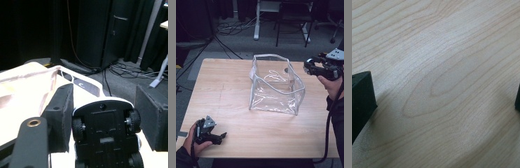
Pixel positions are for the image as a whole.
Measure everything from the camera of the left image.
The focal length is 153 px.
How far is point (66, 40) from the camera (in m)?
1.578
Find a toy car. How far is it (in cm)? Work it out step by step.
Pixel: (105, 134)
Edge pixels: (73, 135), (135, 133)
Apparent size = sqrt((135 - 73)^2 + (135 - 133)^2) = 62 px
Physical size ≈ 3.7 cm
Depth = focal length * physical size / apparent size = 153 * 3.7 / 62 = 9.1 cm
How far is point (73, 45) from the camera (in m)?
1.609
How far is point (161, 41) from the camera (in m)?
1.828
